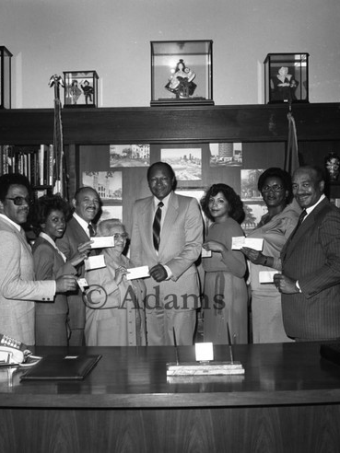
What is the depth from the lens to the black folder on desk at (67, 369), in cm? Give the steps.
Opposite edges: (21, 379), (101, 356)
Real size across the view: about 34.3 cm
Size in pixels = sqrt((101 - 21)^2 + (379 - 356)^2) = 83 px
Focal length: about 540 px
Distance from the camera = focal length * real size / size in pixels = 540 * 34.3 / 83 = 223.2 cm
